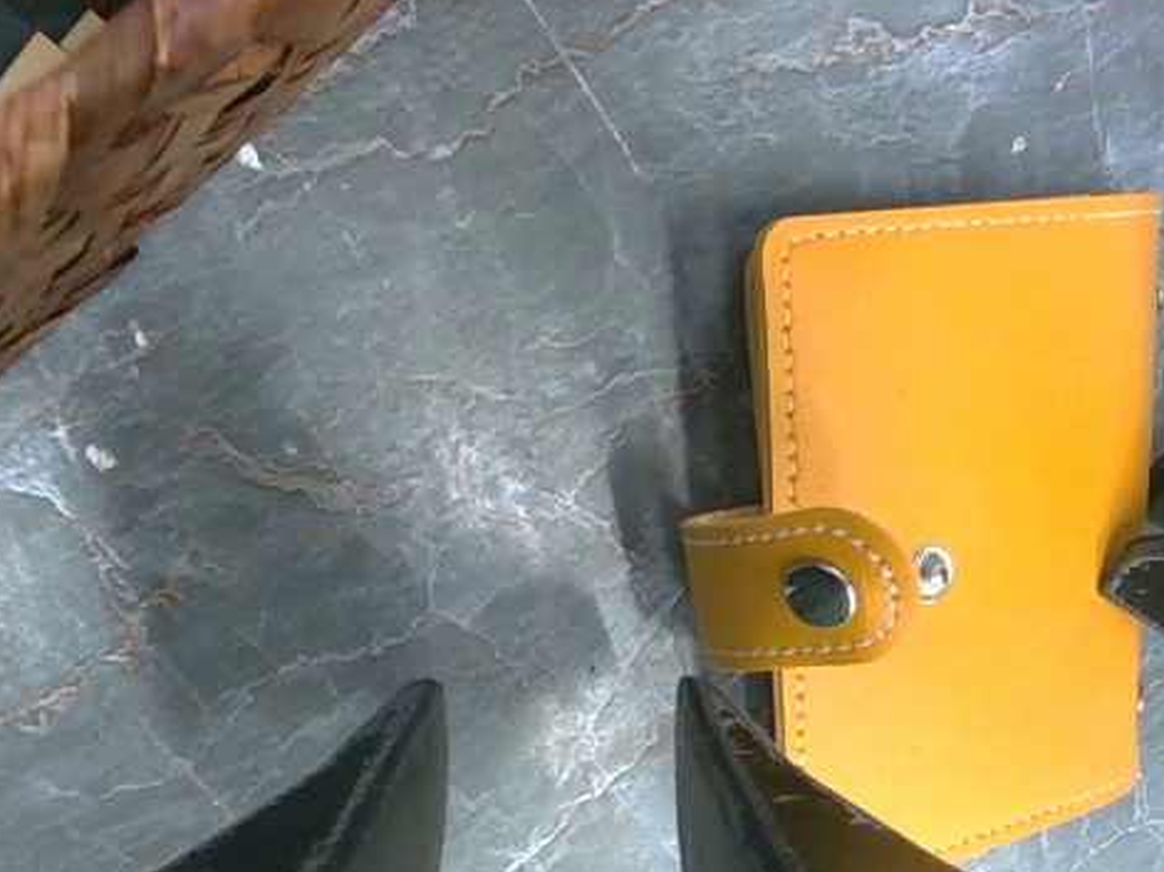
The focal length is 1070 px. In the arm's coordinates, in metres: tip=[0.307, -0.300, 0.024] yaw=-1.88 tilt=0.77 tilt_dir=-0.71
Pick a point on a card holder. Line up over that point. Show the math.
Card holder: pixel (952, 320)
Where the gripper would land: (528, 679)
Gap right in the image ≈ 0.059 m
Gap up in the image ≈ 0.052 m
Image right, in the arm's axes = (cos(yaw), sin(yaw)) = (cos(-1.88), sin(-1.88)) = (-0.304, -0.953)
Image up, in the arm's axes = (-sin(yaw), cos(yaw)) = (0.953, -0.304)
Move = gap right × image right + gap up × image up = 0.059 × (-0.304, -0.953) + 0.052 × (0.953, -0.304) = (0.032, -0.072) m
Goal = tip + move = (0.307, -0.300) + (0.032, -0.072) = (0.339, -0.372) m
Distance to move = √(0.032² + (-0.072)²) = 0.079 m
Lined up to begin with (within 0.02 m)? 0.079 ≥ 0.02, so no
